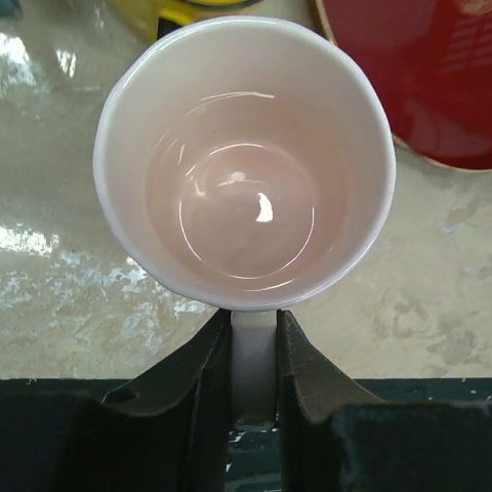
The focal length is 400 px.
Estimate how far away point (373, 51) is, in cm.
27.3
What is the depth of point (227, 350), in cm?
10.5
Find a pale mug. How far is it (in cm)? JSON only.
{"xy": [245, 154], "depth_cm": 14.4}
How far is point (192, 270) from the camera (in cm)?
12.6
